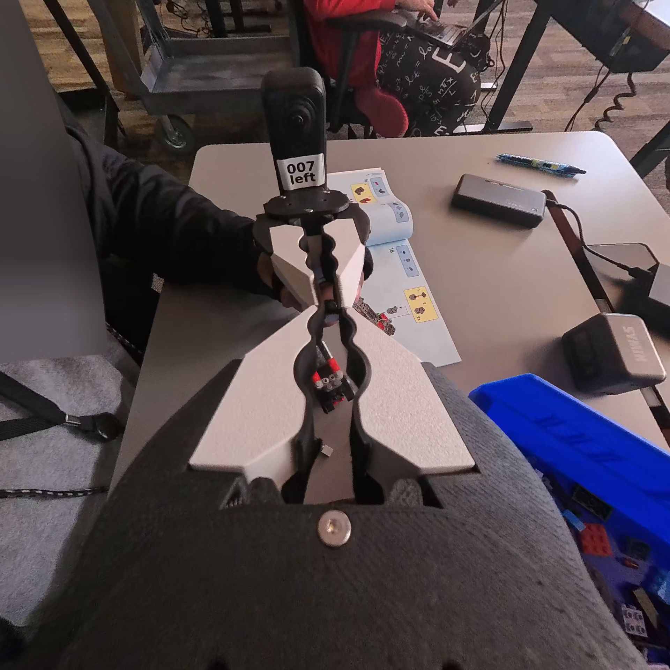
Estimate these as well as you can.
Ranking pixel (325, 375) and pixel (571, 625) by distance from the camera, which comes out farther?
Pixel (325, 375).

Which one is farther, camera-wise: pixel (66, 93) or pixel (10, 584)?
Pixel (66, 93).

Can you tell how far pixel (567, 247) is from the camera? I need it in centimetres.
41.1 centimeters.

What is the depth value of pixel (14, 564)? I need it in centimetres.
22.9 centimeters.

